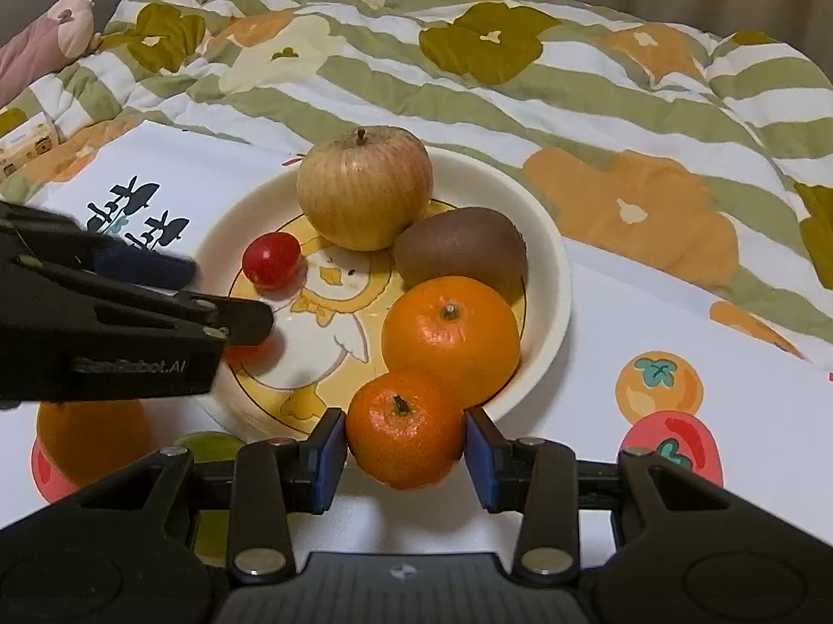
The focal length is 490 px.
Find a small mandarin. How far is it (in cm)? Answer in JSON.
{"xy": [403, 430], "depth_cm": 12.7}
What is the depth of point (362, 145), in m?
0.238
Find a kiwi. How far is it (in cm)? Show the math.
Location: (459, 247)
Opposite edges: (395, 242), (526, 259)
Size in pixels = sqrt((526 - 395)^2 + (259 - 242)^2) = 132 px
Real size ≈ 6.5 cm
Distance from the camera = focal length * real size / size in pixels = 490 * 6.5 / 132 = 24.1 cm
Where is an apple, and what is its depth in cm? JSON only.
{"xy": [365, 187], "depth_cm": 23.4}
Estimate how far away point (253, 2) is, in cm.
106.5
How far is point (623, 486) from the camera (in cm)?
8.2
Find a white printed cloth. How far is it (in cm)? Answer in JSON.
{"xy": [688, 360], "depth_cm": 22.2}
